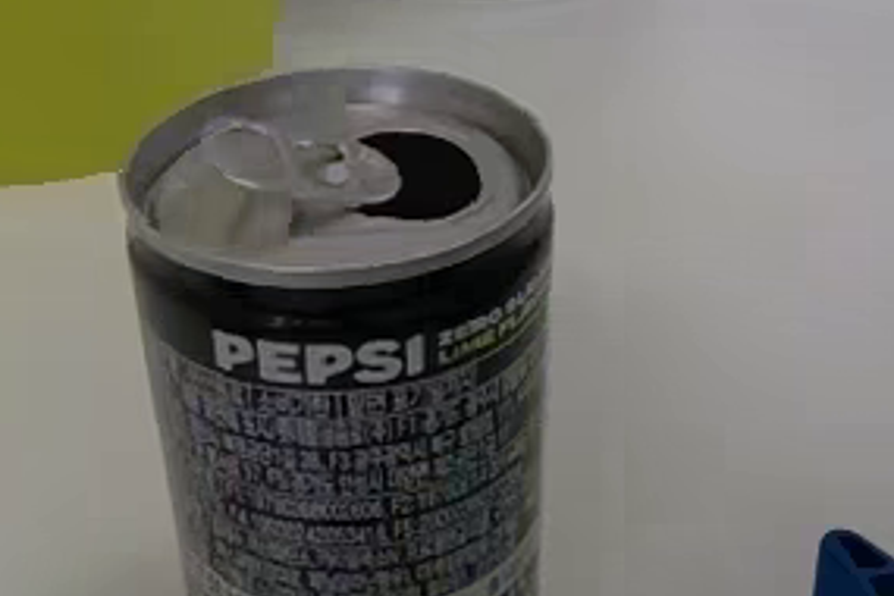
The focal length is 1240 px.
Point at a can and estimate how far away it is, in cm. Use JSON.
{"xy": [343, 337], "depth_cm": 13.2}
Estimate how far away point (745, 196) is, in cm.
34.1
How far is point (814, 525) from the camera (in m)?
0.230
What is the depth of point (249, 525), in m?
0.150
